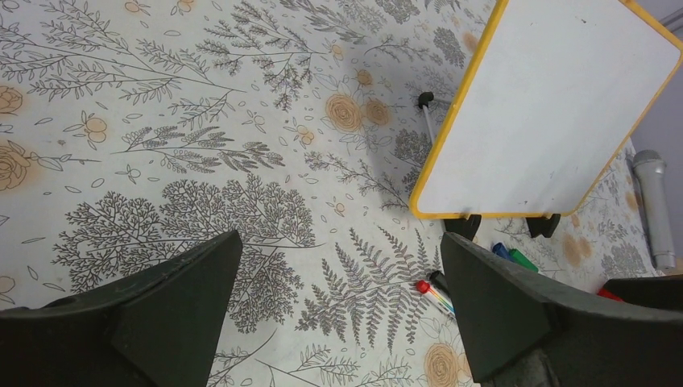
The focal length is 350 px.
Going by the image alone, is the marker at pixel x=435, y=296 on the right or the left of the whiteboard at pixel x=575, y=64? Left
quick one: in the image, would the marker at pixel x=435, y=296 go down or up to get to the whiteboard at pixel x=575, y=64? Up
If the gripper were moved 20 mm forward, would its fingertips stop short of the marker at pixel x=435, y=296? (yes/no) Yes
